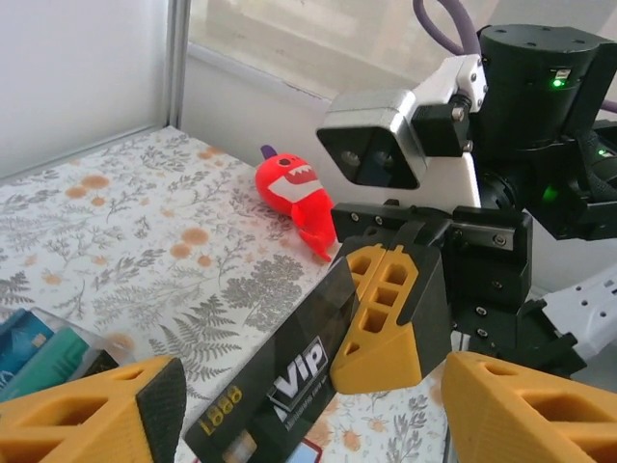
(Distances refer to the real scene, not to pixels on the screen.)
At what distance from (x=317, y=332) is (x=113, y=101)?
0.782m

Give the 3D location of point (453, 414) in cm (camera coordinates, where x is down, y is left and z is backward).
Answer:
(4.2, -3.4, -8.7)

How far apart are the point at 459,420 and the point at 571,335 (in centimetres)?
38.3

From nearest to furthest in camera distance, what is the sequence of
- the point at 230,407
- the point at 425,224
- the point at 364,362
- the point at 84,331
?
1. the point at 230,407
2. the point at 364,362
3. the point at 425,224
4. the point at 84,331

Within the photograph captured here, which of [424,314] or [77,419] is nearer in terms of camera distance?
[77,419]

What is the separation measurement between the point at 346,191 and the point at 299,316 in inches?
28.39

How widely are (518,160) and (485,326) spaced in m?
0.103

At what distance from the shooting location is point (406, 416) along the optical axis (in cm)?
44.4

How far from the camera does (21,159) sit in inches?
25.16

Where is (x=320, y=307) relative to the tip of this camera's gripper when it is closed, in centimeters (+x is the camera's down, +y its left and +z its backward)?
(-0.6, -0.4, -5.3)

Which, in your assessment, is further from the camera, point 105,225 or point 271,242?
point 271,242

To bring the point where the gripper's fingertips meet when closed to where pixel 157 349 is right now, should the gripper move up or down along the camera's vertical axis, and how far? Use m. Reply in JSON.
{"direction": "down", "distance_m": 0.098}

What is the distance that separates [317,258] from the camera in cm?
62.5

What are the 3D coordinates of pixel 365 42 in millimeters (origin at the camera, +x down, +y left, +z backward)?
(-348, -113, -696)

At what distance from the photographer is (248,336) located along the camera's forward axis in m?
0.474

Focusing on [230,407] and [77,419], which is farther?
[230,407]

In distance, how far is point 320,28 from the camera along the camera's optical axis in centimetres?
71.9

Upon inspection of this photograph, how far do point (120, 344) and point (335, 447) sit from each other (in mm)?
258

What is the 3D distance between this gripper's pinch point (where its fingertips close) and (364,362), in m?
0.065

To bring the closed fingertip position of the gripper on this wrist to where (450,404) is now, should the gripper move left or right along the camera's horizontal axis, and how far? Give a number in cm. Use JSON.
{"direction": "right", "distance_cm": 3.2}

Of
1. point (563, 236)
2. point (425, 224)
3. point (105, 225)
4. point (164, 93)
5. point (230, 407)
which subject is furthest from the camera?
point (164, 93)

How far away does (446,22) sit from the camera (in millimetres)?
609

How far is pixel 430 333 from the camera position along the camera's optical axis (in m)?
0.164

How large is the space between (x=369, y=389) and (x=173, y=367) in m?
0.098

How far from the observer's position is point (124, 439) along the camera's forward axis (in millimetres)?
66

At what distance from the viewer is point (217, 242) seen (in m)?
0.591

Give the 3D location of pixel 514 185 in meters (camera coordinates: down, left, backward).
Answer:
(-0.028, -0.128, -0.230)
